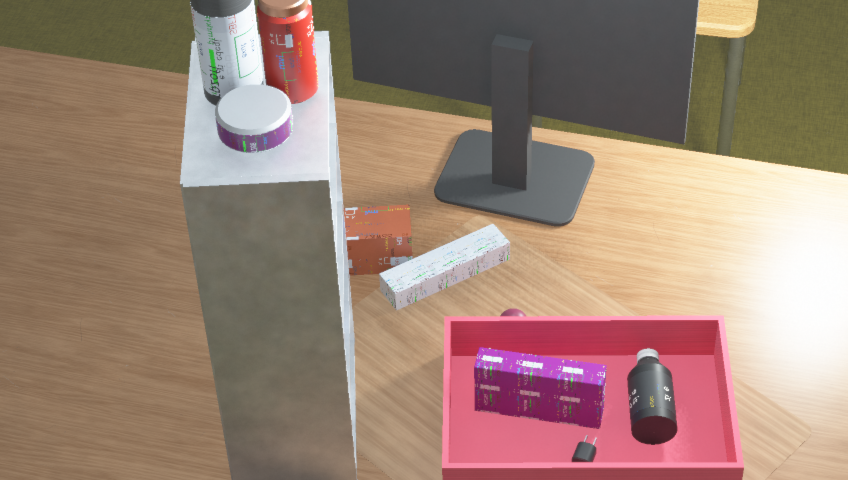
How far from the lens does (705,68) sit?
390.7 centimetres

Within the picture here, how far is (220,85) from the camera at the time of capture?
1986 millimetres

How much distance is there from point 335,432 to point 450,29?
653 mm

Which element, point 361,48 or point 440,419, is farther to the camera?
point 361,48

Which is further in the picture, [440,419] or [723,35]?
[723,35]

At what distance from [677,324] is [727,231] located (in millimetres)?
274

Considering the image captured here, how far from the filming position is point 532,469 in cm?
222.8

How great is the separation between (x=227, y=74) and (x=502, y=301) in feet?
2.32

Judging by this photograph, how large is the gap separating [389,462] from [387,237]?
0.36m

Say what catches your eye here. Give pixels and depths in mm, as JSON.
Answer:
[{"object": "box", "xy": [377, 238], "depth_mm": 2528}, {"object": "plug", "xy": [584, 452], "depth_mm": 2300}]

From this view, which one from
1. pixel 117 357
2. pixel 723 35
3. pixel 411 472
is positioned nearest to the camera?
pixel 411 472

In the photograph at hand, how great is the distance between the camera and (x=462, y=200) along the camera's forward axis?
2672 mm

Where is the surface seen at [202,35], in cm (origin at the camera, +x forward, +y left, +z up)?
(194.4, 24.4, 22.6)

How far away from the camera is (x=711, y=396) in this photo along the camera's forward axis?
7.850 feet

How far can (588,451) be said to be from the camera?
2.30 metres

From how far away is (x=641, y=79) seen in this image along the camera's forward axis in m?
2.50

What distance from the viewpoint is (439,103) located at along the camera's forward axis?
12.630ft

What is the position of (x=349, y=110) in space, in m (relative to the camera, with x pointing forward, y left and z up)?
(2.844, 0.120, 0.209)
